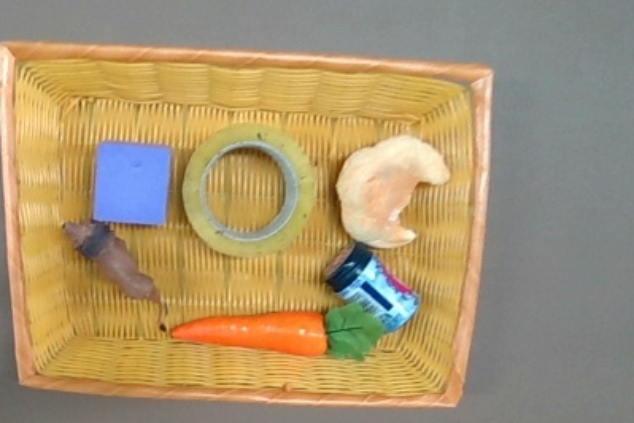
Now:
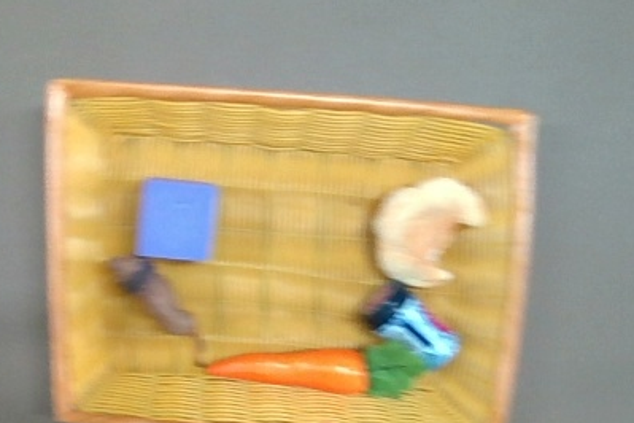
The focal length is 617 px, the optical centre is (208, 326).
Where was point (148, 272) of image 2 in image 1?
[107, 237]
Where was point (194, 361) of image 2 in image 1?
[157, 325]
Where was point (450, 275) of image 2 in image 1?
[412, 236]
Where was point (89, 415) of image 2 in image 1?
[51, 379]
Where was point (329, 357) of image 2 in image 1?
[291, 319]
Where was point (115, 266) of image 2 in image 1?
[73, 231]
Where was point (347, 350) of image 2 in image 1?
[308, 313]
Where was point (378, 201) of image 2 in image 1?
[340, 161]
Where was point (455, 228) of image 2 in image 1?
[416, 187]
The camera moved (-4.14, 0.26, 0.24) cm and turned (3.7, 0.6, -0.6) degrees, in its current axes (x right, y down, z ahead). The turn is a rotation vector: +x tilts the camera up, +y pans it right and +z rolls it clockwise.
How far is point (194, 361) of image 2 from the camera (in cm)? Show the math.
In image 1: (157, 325)
Lens distortion: small
With the camera's turn undone = (157, 325) rotated by (-3.7, -0.6, 0.6) degrees = (150, 364)
Parallax in x = 150 - 194 = -44 px
Pixels from centre = 150 - 208 = -58 px
Depth = (focal length × move right - pixels from centre × move ahead) / parallax = (617 × (-4.14) - (-58) × 0.24) / (-44) = (-2554.38 - (-13.92)) / (-44) = -2540.46 / (-44) = 57.7 cm
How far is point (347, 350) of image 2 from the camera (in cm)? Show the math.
In image 1: (308, 313)
Lens distortion: small
With the camera's turn undone = (308, 313) rotated by (-3.7, -0.6, 0.6) degrees = (301, 354)
Parallax in x = 301 - 347 = -46 px
Pixels from centre = 301 - 208 = 93 px
Depth = (focal length × move right - pixels from centre × move ahead) / parallax = (617 × (-4.14) - 93 × 0.24) / (-46) = (-2554.38 - 22.32) / (-46) = -2576.7 / (-46) = 56.0 cm
